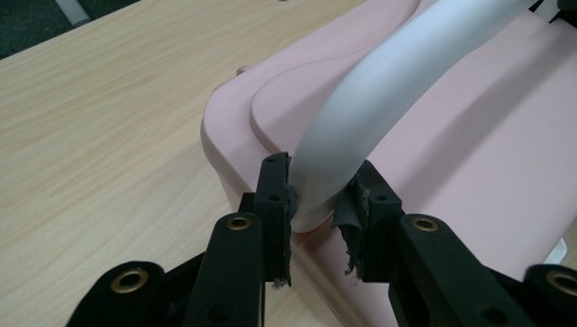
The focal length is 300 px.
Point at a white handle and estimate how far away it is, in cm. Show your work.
Location: (368, 116)
Opposite edges: (358, 63), (407, 110)
Apparent size = √((407 - 358)² + (110 - 63)²) = 68 px
Real size ≈ 1.8 cm
Distance from the camera = focal length · real size / apparent size = 300 · 1.8 / 68 = 7.9 cm
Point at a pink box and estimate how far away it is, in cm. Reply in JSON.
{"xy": [470, 164], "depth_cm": 16.5}
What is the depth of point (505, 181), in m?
0.16
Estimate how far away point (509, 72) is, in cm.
19.3
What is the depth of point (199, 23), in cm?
35.7
